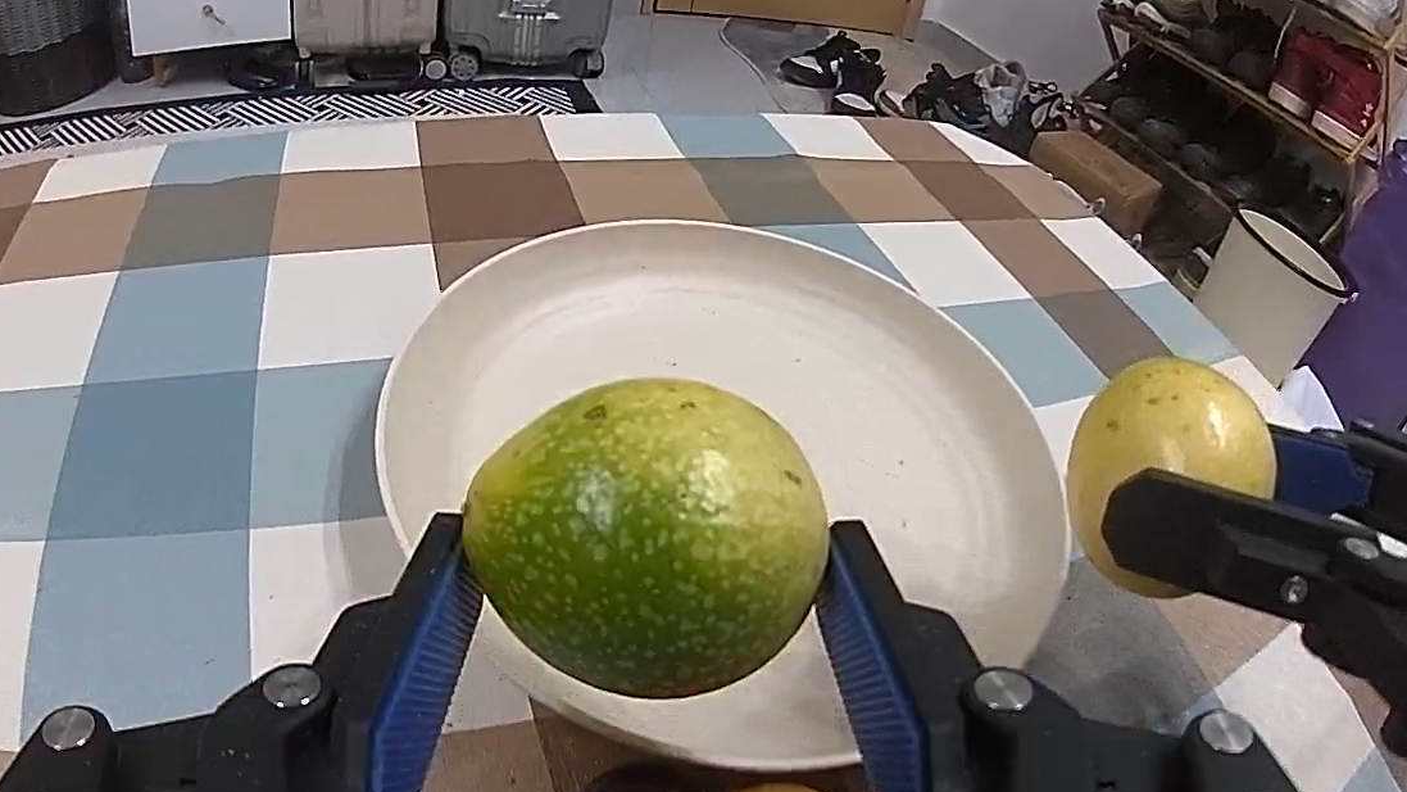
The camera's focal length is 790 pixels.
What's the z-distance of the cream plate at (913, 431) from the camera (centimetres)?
29.1

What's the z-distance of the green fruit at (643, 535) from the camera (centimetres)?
10.6

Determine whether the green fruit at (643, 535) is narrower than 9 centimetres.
Yes.

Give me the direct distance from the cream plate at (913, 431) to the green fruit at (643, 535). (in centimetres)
21.2

